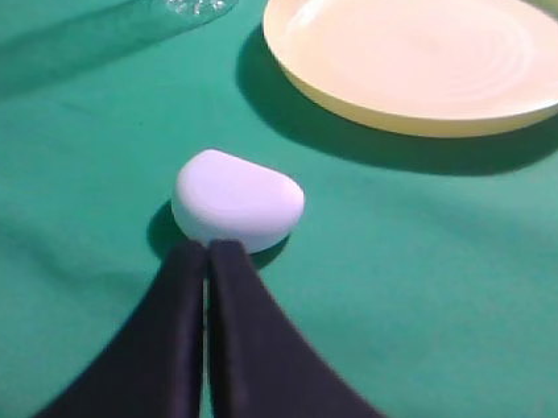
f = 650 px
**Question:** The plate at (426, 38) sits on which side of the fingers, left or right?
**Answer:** Right!

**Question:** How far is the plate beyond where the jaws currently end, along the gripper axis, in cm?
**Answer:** Looks like 27.1 centimetres.

